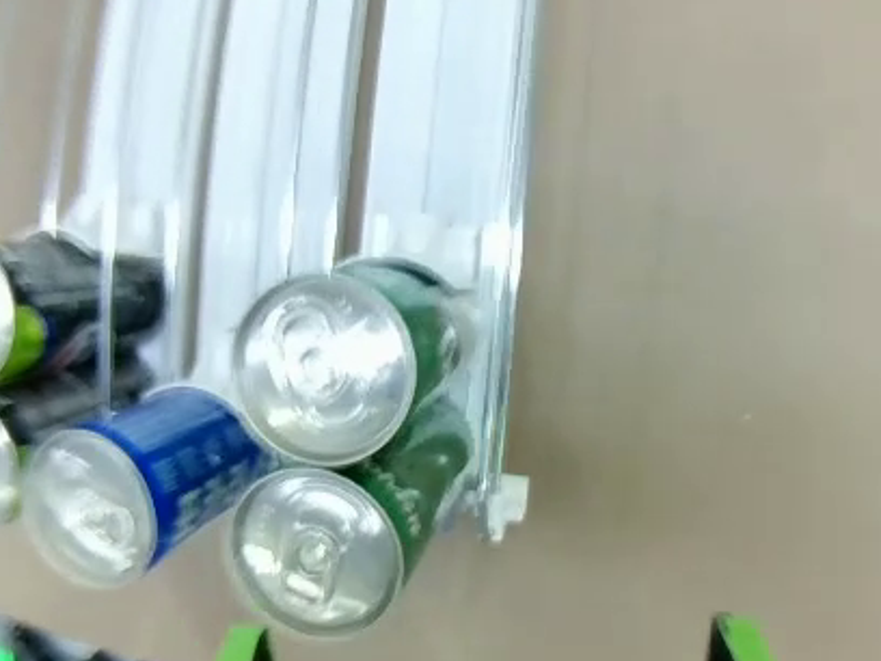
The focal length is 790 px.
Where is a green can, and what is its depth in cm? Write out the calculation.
Location: (340, 353)
Endpoints: (281, 284), (409, 412)
Span in the image = sqrt((409 - 281)**2 + (412 - 284)**2) = 181 px
Real span ~ 4.8 cm
Distance = focal length * real span / span in the image = 790 * 4.8 / 181 = 21.0 cm
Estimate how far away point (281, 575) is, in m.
0.208
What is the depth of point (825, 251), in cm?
31.5
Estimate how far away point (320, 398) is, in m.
0.199
